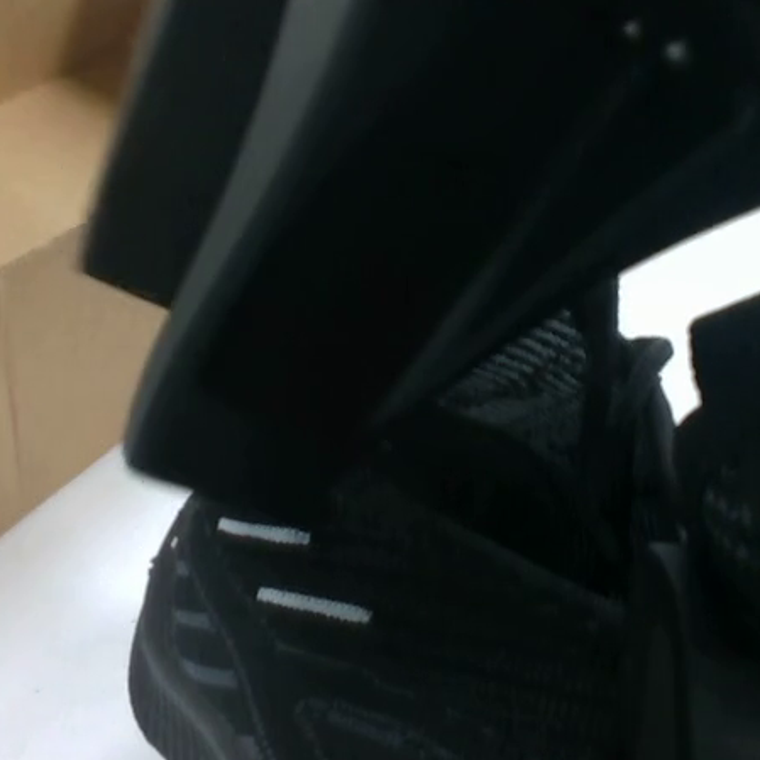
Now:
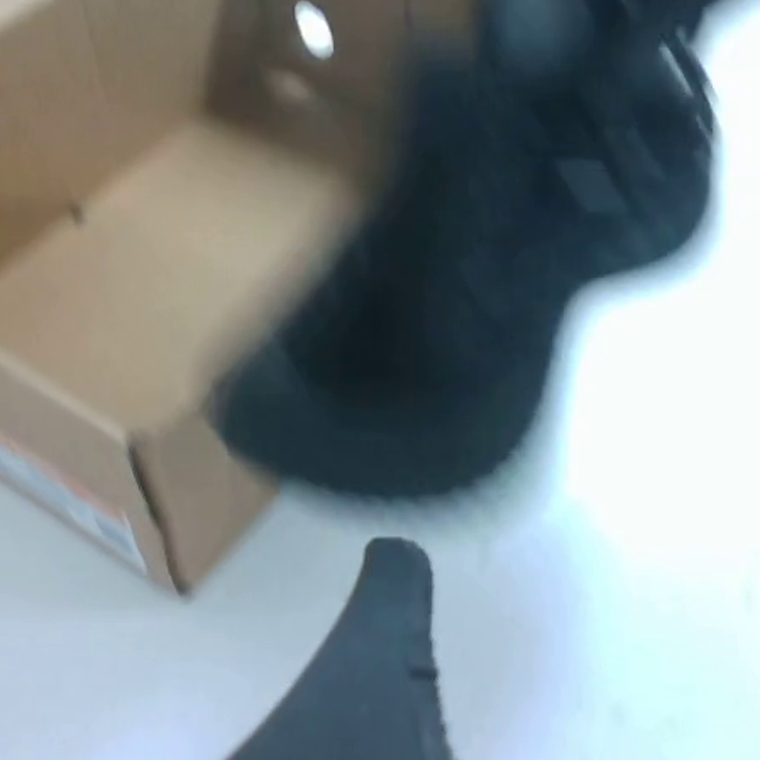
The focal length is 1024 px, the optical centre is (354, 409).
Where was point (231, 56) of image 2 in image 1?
[99, 25]
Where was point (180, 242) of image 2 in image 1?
[9, 199]
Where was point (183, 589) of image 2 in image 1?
out of view
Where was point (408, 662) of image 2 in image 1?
on the gripper
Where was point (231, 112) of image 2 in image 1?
[92, 84]
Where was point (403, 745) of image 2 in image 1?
on the gripper
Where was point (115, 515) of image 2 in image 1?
out of view
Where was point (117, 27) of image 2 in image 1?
out of view
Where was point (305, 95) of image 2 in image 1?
hidden
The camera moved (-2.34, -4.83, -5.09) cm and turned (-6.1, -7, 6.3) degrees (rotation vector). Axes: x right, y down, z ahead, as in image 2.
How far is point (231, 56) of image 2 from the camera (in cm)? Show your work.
Same point in image 1: (99, 25)
Lens distortion: small
Without the rotation = (99, 25) rotated by (6.1, 7, -6.3) degrees = (173, -68)
Shift in y = -68 - 56 = -124 px
Pixels from centre = -68 - 409 = -477 px
Depth = (focal length * move down - pixels from centre * move ahead) / shift = (1024 * (-4.83) - (-477) * (-5.09)) / (-124) = (-4945.92 - 2427.93) / (-124) = -7373.85 / (-124) = 59.5 cm
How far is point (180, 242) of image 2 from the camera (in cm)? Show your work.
Same point in image 1: (9, 199)
Lens distortion: small
Without the rotation = (9, 199) rotated by (6.1, 7, -6.3) degrees = (110, 124)
Shift in y = 124 - 242 = -118 px
Pixels from centre = 124 - 409 = -285 px
Depth = (focal length * move down - pixels from centre * move ahead) / shift = (1024 * (-4.83) - (-285) * (-5.09)) / (-118) = (-4945.92 - 1450.65) / (-118) = -6396.57 / (-118) = 54.2 cm
